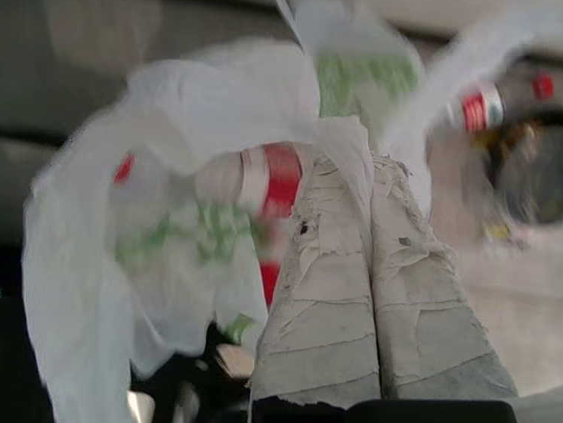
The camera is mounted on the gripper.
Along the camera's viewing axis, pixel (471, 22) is 70.3cm out.
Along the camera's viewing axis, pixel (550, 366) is 75.3cm out.
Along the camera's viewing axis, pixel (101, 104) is 72.6cm out.
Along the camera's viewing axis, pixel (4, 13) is 71.3cm out.
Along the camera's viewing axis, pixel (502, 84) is 71.2cm out.
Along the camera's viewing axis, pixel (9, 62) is 72.1cm out.
